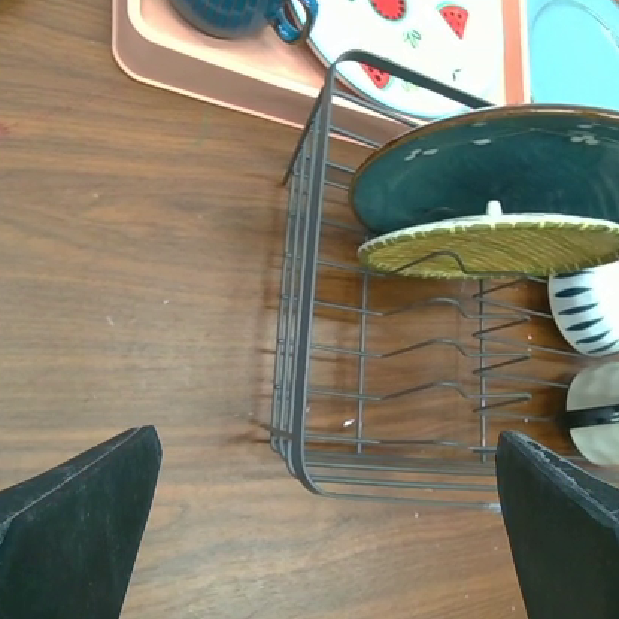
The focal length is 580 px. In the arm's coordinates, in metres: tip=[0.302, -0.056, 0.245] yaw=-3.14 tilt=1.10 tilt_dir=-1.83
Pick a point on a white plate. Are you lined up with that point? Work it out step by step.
White plate: pixel (439, 29)
Going straight down, the gripper lands at: (160, 450)
Error right in the picture: about 0.194 m
Error up in the picture: about 0.345 m
Picture right, in the arm's axes = (cos(yaw), sin(yaw)) = (cos(-3.14), sin(-3.14)) = (-1.000, -0.002)
Picture up, in the arm's axes = (-sin(yaw), cos(yaw)) = (0.002, -1.000)
Move = error right * picture right + error up * picture up = 0.194 * (-1.000, -0.002) + 0.345 * (0.002, -1.000) = (-0.193, -0.345) m
New position = tip + move = (0.302, -0.056) + (-0.193, -0.345) = (0.109, -0.401) m
Distance to move = sqrt((-0.193)^2 + (-0.345)^2) = 0.395 m
Lined up (within 0.02 m)? 0.395 >= 0.02, so no
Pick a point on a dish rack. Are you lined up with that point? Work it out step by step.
Dish rack: pixel (401, 375)
Going straight down, the gripper lands at: (160, 450)
Error right in the picture: about 0.174 m
Error up in the picture: about 0.058 m
Picture right, in the arm's axes = (cos(yaw), sin(yaw)) = (cos(-3.14), sin(-3.14)) = (-1.000, -0.002)
Picture up, in the arm's axes = (-sin(yaw), cos(yaw)) = (0.002, -1.000)
Move = error right * picture right + error up * picture up = 0.174 * (-1.000, -0.002) + 0.058 * (0.002, -1.000) = (-0.174, -0.058) m
New position = tip + move = (0.302, -0.056) + (-0.174, -0.058) = (0.128, -0.114) m
Distance to move = sqrt((-0.174)^2 + (-0.058)^2) = 0.183 m
Lined up (within 0.02 m)? 0.183 >= 0.02, so no
